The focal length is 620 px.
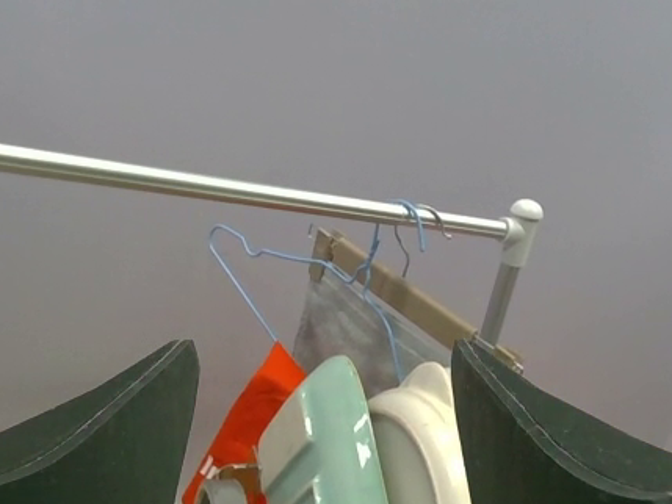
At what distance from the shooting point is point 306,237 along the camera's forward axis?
0.769 m

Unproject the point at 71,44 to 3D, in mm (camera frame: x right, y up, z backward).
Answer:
(-270, 211, -637)

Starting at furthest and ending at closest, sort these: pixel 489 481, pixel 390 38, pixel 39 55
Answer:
1. pixel 390 38
2. pixel 39 55
3. pixel 489 481

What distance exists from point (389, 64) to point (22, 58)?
1.267ft

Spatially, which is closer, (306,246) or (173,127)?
(173,127)

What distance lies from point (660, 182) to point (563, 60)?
0.785 feet

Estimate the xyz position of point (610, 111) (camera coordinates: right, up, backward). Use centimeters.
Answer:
(35.2, 18.0, -78.4)

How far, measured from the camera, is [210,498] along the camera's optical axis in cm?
36.2

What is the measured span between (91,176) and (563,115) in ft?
1.905

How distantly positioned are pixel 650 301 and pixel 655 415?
233mm

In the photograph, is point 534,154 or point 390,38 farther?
point 534,154

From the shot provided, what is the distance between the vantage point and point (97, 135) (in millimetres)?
675

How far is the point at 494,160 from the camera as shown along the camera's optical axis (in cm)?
77.8

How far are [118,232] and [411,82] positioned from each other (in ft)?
1.260

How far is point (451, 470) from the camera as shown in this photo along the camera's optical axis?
304 mm

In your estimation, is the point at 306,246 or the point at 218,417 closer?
the point at 306,246

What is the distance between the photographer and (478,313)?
0.862 meters

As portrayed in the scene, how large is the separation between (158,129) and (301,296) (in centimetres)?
26.8

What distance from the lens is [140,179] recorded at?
44.8 cm

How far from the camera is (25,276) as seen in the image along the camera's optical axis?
72.1cm

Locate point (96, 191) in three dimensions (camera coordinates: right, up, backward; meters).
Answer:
(-0.271, 0.068, -0.700)

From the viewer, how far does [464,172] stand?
777 mm

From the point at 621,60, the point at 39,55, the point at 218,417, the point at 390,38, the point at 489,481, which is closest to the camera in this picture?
the point at 489,481
